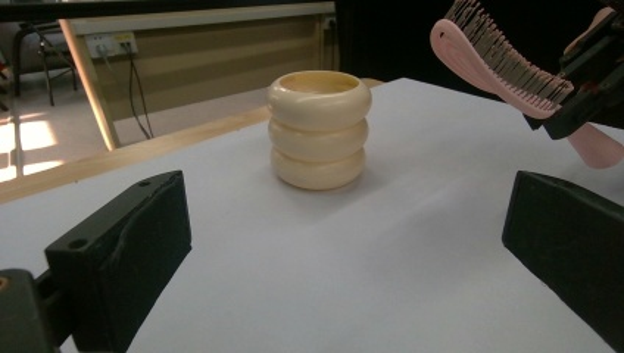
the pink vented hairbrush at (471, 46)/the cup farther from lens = The cup.
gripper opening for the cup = 10cm.
